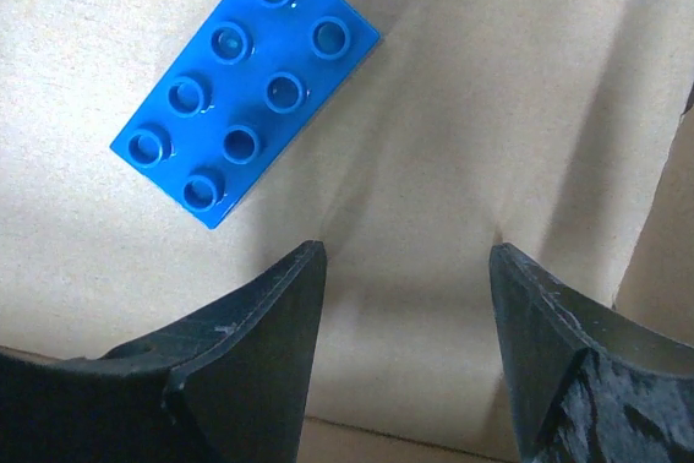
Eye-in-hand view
[request] If you want to line up with the small blue brick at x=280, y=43, is it a left or a right move?
[reply] Confirmed: left.
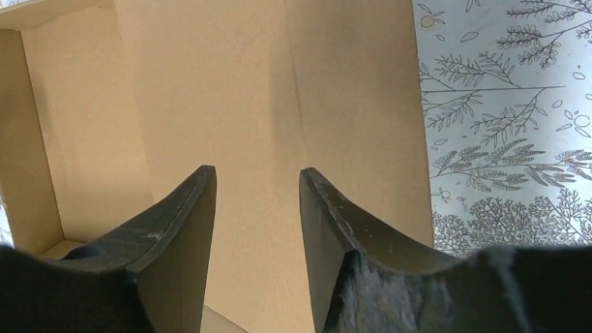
[request] If you want to line up with the paper box at x=233, y=65, is it a left or a right move?
[reply] Confirmed: left.
